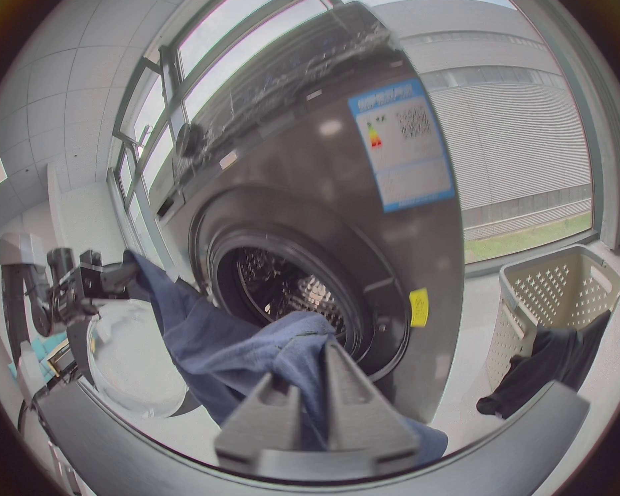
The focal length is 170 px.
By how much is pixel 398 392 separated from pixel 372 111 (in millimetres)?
435

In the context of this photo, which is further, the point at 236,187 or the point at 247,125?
the point at 236,187

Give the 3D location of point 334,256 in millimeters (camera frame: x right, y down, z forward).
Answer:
(30, 10, 204)

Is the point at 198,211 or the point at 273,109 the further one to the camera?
the point at 198,211

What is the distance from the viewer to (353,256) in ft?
0.625

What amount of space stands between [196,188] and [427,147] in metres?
0.315

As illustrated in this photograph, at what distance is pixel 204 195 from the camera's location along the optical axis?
245mm

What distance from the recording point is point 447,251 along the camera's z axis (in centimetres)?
13.9

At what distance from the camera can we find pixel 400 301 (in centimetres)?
18.3

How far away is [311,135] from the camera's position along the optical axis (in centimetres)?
14.9

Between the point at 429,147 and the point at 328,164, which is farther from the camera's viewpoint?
the point at 328,164

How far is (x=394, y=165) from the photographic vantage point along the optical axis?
13.2 cm

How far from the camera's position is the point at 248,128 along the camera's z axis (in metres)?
0.166

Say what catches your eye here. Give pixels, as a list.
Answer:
- dark garment (556, 364)

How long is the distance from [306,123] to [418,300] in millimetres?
221

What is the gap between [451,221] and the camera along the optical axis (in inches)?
5.06

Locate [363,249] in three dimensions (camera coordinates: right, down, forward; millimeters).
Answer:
(57, 2, 181)

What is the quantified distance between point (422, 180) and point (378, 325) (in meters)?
0.185
